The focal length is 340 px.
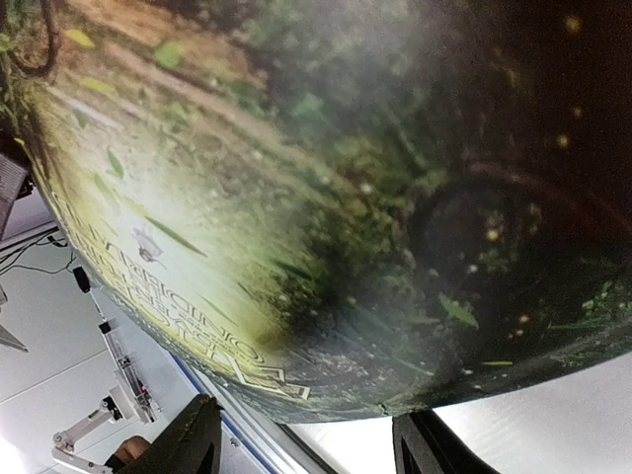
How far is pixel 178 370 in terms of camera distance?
30.3 centimetres

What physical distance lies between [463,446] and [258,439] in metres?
0.208

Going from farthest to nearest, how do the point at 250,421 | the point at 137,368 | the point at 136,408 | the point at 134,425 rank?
the point at 134,425 > the point at 136,408 > the point at 137,368 > the point at 250,421

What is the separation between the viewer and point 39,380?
1.234 meters

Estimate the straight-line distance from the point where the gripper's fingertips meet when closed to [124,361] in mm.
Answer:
787

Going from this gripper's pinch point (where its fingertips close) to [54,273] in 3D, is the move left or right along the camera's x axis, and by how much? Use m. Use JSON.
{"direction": "left", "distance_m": 0.774}

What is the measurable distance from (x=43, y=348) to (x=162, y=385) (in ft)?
4.653

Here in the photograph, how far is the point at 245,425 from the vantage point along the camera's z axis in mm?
231

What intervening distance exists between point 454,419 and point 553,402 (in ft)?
0.129

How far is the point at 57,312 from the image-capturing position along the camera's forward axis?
4.090 feet

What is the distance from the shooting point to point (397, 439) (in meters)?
0.087

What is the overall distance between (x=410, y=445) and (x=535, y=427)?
4.4 cm

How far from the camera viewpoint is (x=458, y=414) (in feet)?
0.331

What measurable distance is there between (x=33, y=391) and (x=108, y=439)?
571mm

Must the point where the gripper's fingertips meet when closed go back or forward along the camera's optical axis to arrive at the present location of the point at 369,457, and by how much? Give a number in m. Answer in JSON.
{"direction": "forward", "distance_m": 0.056}

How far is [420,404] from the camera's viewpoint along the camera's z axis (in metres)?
0.079

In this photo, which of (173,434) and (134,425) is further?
(134,425)

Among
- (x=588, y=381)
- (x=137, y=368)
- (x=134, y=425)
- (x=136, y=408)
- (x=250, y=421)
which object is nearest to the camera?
(x=588, y=381)

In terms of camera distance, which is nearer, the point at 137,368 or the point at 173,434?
the point at 173,434

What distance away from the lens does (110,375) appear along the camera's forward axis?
1.461 meters

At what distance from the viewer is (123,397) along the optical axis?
840 millimetres

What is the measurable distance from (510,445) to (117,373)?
1.092m

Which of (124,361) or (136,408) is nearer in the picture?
(124,361)

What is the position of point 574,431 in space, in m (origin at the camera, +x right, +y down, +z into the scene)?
(0.080, 0.058, 0.069)

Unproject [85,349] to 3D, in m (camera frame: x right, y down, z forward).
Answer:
(-1.157, 0.577, 1.437)

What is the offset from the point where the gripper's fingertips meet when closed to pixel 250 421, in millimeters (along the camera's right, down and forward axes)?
(-44, 80, 124)

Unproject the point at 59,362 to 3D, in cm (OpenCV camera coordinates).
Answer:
(-126.5, 63.6, 132.7)
